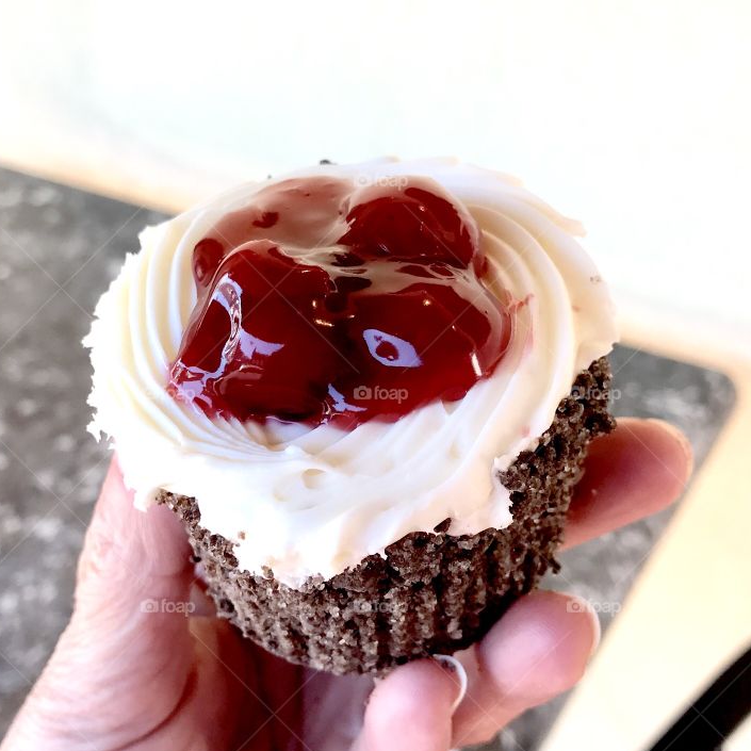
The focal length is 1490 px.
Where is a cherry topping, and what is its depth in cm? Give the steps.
Position in the image: (339, 306)
Endpoints: (184, 335), (485, 283)
Size in pixels = √((485 - 184)² + (335 - 283)²) = 305 px
Actual size ≈ 4.1 cm
Depth = focal length × actual size / size in pixels = 1490 × 4.1 / 305 = 20.0 cm
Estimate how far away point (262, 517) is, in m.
0.195
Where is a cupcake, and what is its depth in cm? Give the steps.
Position in the image: (361, 401)
Endpoints: (128, 482), (610, 310)
Size in pixels = √((610 - 128)² + (482 - 310)²) = 512 px
Actual size ≈ 7.0 cm
Depth = focal length × actual size / size in pixels = 1490 × 7.0 / 512 = 20.4 cm
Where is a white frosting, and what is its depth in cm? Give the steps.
Position in the image: (373, 459)
Endpoints: (118, 455), (614, 326)
Size in pixels = √((614 - 118)² + (455 - 326)²) = 513 px
Actual size ≈ 6.9 cm
Depth = focal length × actual size / size in pixels = 1490 × 6.9 / 513 = 20.0 cm
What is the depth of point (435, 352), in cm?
19.8
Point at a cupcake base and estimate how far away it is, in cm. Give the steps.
Position in the image: (414, 566)
Endpoints: (254, 640), (615, 424)
Size in pixels = √((615 - 254)² + (640 - 424)²) = 421 px
Actual size ≈ 6.1 cm
Depth = focal length × actual size / size in pixels = 1490 × 6.1 / 421 = 21.6 cm
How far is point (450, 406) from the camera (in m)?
0.202
